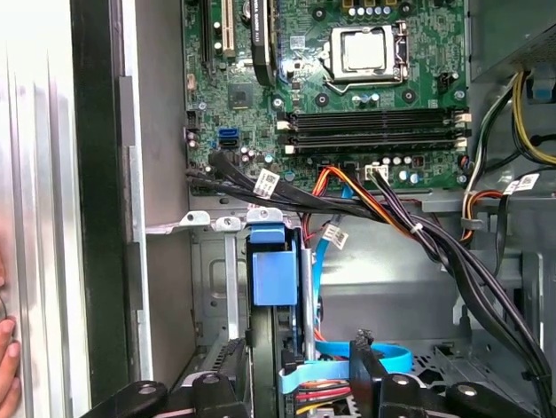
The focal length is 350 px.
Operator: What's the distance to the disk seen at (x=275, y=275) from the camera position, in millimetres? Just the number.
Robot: 172
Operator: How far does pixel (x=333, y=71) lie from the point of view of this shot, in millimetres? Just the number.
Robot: 304
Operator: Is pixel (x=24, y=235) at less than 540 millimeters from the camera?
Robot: yes
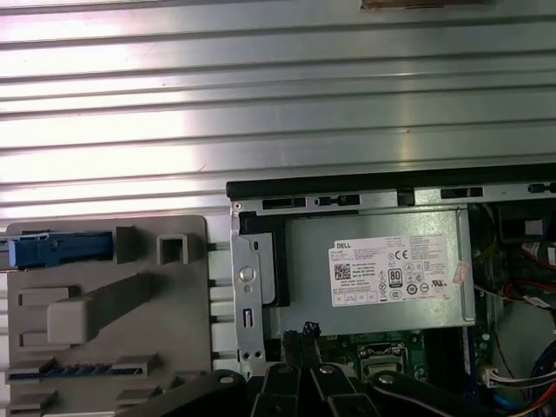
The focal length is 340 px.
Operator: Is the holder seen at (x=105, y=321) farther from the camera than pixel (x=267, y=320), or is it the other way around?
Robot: holder seen at (x=105, y=321)
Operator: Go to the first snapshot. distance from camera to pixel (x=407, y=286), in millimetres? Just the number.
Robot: 327
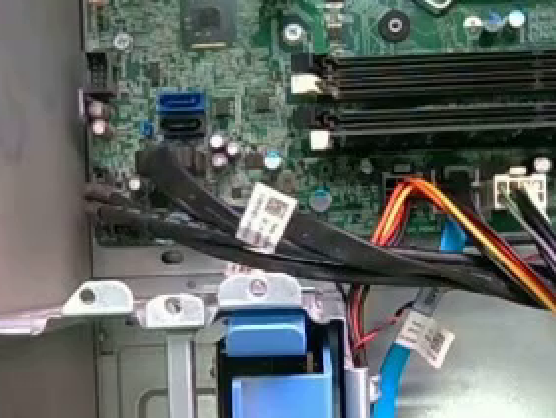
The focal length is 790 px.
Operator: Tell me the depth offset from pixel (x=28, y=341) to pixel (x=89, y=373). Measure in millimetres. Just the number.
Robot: 64
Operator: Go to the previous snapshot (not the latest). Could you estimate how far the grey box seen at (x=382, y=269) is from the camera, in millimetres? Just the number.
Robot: 221
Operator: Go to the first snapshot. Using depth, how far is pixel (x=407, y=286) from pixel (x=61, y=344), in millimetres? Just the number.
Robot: 340
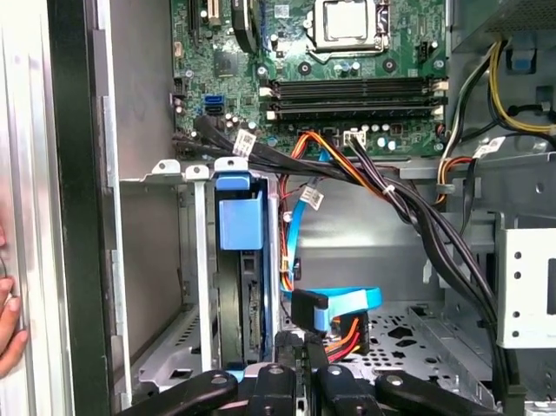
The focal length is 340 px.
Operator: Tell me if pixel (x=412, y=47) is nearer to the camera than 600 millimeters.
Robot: yes
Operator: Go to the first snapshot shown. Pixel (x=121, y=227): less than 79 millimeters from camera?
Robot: no
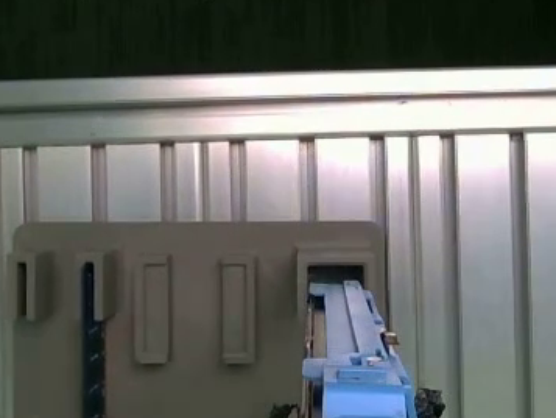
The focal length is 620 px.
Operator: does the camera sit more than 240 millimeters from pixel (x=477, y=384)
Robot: yes
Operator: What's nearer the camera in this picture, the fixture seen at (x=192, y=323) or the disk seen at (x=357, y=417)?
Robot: disk
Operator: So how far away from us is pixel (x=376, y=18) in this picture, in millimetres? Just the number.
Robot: 1136
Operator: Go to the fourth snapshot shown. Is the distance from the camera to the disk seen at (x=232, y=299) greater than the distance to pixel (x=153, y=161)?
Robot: no
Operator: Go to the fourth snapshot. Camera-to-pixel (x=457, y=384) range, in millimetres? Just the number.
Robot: 214
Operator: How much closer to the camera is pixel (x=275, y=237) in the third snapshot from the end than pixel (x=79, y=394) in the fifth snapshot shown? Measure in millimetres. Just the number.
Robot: 114
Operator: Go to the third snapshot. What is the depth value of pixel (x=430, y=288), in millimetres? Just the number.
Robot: 252
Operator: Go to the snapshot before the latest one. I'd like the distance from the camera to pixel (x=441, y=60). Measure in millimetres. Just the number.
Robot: 302
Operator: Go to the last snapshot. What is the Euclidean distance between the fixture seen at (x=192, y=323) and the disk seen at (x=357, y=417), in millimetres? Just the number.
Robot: 227
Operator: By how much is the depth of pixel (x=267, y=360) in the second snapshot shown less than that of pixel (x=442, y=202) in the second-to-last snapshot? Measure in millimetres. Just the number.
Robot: 76
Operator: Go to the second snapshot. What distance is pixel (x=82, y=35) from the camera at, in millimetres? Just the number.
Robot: 382
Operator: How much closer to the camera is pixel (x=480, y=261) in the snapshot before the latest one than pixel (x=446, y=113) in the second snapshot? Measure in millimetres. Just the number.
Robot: 63
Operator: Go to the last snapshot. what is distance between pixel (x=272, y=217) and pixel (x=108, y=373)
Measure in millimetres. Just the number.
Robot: 124
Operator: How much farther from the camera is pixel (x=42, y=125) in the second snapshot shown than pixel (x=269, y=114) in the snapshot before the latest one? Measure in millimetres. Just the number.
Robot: 88
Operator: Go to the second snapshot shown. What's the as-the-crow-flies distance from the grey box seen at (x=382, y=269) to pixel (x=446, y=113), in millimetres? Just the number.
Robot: 251
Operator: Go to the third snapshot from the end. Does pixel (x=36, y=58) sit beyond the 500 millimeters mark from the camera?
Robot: no
